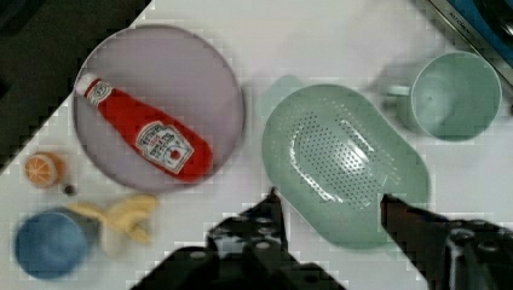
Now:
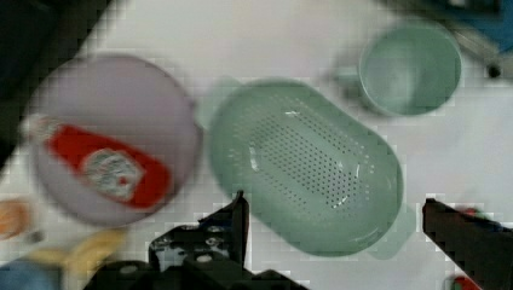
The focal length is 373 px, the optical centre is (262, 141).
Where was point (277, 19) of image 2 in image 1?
[237, 16]
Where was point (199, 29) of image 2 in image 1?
[164, 13]
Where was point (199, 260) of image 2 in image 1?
on the gripper
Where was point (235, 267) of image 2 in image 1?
on the gripper
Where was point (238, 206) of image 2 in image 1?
on the gripper
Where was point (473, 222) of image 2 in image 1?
on the gripper
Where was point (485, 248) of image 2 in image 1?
on the gripper
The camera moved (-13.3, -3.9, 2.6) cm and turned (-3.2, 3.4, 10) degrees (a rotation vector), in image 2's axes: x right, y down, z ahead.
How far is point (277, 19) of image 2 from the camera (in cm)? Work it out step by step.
In image 1: (237, 16)
Lens distortion: small
Corrected for the turn = (237, 16) rotated by (3.2, -3.4, -10) degrees = (190, 0)
Parallax in x = 190 − 277 = -87 px
Pixels from centre = 190 − 262 = -72 px
Depth = (focal length × move right − pixels from centre × move ahead) / parallax = (373 × (-13.3) − (-72) × 2.6) / (-87) = (-4960.9 − (-187.2)) / (-87) = -4773.7 / (-87) = 54.9 cm
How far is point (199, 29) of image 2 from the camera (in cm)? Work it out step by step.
In image 1: (164, 13)
Lens distortion: small
Corrected for the turn = (164, 13) rotated by (3.2, -3.4, -10) degrees = (114, 8)
Parallax in x = 114 − 199 = -85 px
Pixels from centre = 114 − 262 = -148 px
Depth = (focal length × move right − pixels from centre × move ahead) / parallax = (373 × (-13.3) − (-148) × 2.6) / (-85) = (-4960.9 − (-384.8)) / (-85) = -4576.1 / (-85) = 53.8 cm
